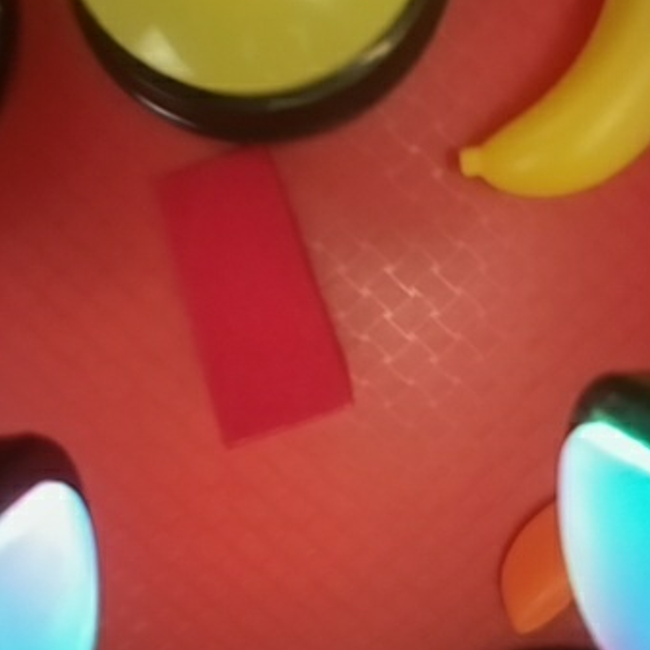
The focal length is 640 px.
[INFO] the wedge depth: 149 mm.
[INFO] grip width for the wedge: 31 mm.
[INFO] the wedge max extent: 65 mm.
